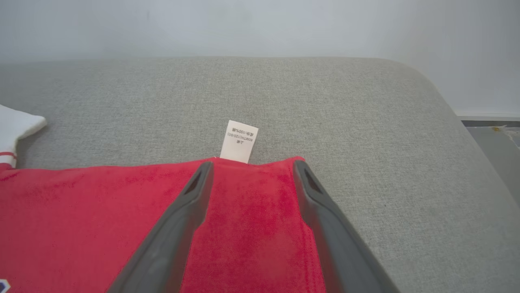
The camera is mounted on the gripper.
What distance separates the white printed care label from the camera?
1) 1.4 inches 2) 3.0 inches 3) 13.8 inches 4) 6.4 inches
4
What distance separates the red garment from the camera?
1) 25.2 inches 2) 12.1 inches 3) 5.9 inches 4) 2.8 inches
3
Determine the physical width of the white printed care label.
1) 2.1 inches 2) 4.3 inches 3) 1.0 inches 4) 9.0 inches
3
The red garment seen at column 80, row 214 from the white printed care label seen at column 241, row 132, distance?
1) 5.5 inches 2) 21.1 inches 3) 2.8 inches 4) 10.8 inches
1
